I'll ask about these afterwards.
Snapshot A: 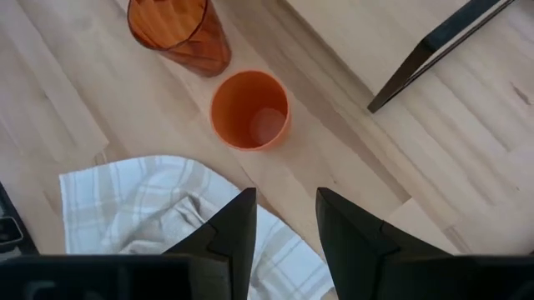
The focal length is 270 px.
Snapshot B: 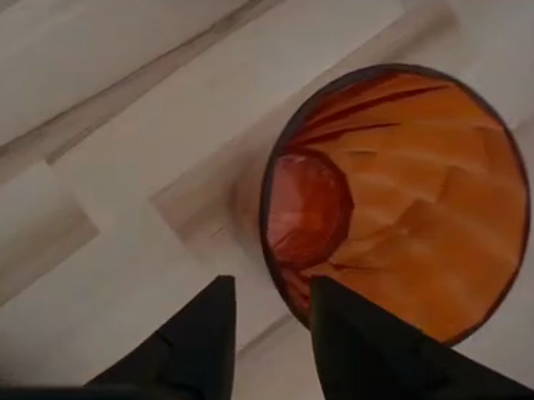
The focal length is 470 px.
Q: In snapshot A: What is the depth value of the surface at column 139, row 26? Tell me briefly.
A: I'd say 28.7 centimeters.
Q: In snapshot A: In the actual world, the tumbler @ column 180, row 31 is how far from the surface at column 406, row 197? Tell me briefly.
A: Roughly 34.4 centimeters in a straight line.
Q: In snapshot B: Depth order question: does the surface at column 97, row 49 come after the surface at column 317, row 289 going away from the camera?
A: yes
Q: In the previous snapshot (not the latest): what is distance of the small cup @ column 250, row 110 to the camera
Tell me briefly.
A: Around 34.0 centimeters.
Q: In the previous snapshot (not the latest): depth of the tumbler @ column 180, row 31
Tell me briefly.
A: That's 34.4 centimeters.
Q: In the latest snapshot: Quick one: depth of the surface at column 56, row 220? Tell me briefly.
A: About 22.0 centimeters.
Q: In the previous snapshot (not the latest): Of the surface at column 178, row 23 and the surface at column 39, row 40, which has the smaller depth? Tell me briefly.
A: The surface at column 178, row 23 sits closer.
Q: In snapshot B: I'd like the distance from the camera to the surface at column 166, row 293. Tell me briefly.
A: 23.4 centimeters.
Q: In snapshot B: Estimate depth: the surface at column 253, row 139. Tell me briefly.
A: The camera is 24.6 centimeters from the surface at column 253, row 139.
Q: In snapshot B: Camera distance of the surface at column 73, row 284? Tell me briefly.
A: The camera is 22.2 centimeters from the surface at column 73, row 284.
